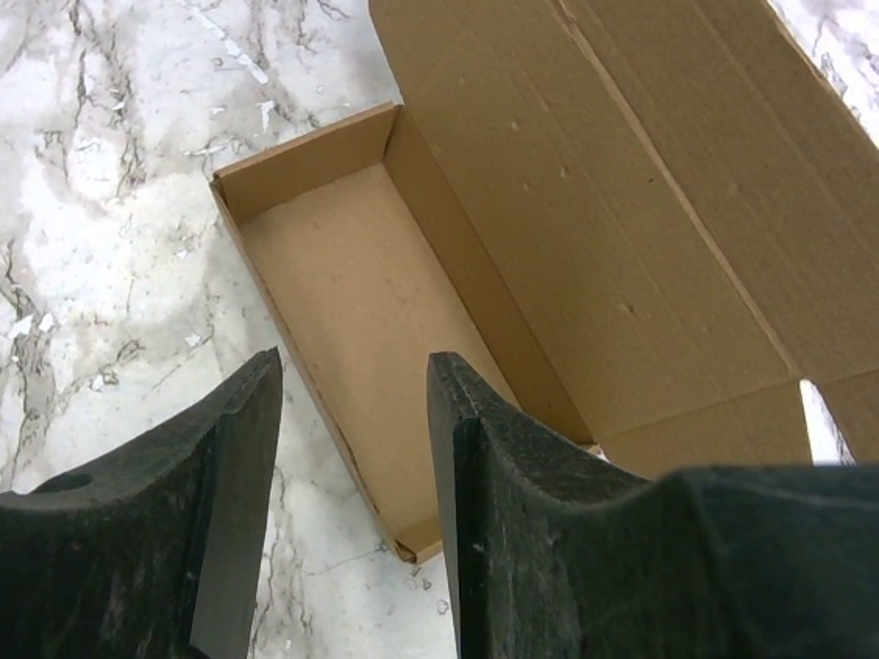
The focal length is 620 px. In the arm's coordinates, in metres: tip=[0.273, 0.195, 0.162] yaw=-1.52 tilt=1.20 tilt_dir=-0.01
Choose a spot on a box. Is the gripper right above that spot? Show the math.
Box: at (614, 202)
Spot straight below the gripper: (316, 420)
Error right in the picture ~ 0.095 m
Error up in the picture ~ 0.064 m
Picture right, in the arm's axes = (cos(yaw), sin(yaw)) = (cos(-1.52), sin(-1.52)) = (0.051, -0.999)
Picture up, in the arm's axes = (-sin(yaw), cos(yaw)) = (0.999, 0.051)
Move = error right * picture right + error up * picture up = 0.095 * (0.051, -0.999) + 0.064 * (0.999, 0.051) = (0.069, -0.092) m
New position = tip + move = (0.273, 0.195) + (0.069, -0.092) = (0.342, 0.103) m
Distance to move = sqrt(0.069**2 + (-0.092)**2) = 0.115 m
Lined up (within 0.02 m)? 0.115 >= 0.02, so no
